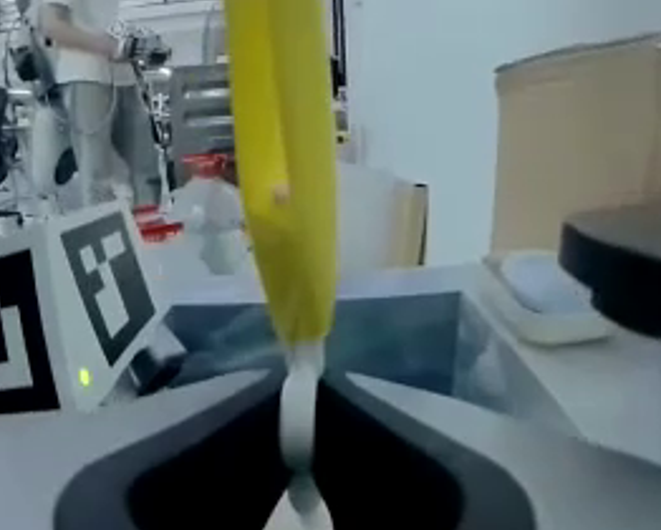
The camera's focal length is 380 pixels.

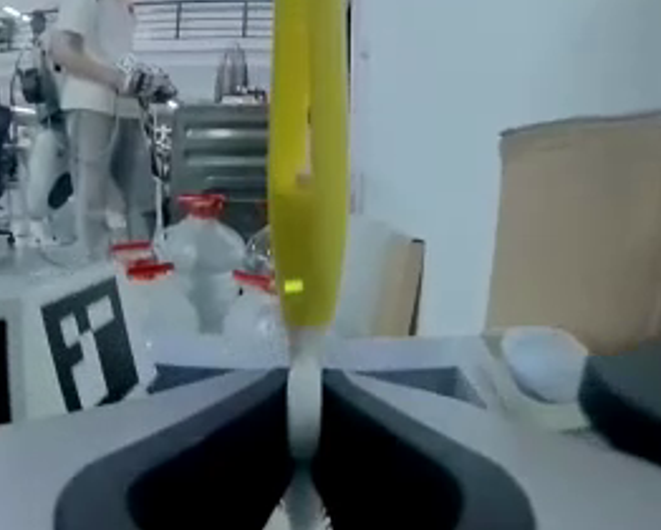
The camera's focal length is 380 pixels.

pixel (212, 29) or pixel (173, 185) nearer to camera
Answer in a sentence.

Measured from the camera, the closer of pixel (212, 29) and pixel (173, 185) is pixel (173, 185).

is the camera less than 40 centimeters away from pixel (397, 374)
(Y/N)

Y

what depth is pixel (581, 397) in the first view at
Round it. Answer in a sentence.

The estimated depth of pixel (581, 397) in the first view from the camera is 19 centimeters.

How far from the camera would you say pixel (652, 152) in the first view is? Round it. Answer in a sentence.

In camera coordinates, pixel (652, 152) in the first view has a depth of 24 centimeters.

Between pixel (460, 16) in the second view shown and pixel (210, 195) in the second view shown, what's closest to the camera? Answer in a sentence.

Between pixel (460, 16) in the second view shown and pixel (210, 195) in the second view shown, the one closer to the camera is pixel (460, 16) in the second view shown.

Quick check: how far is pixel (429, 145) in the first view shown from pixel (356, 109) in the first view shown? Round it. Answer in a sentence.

The 3D distance between pixel (429, 145) in the first view shown and pixel (356, 109) in the first view shown comes to 110 centimeters.

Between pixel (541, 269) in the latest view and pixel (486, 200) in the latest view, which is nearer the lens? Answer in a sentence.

In the comparison between pixel (486, 200) in the latest view and pixel (541, 269) in the latest view, the closer to the camera is pixel (541, 269) in the latest view.

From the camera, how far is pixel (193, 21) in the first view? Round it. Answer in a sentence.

Pixel (193, 21) in the first view sits 509 centimeters from the camera.

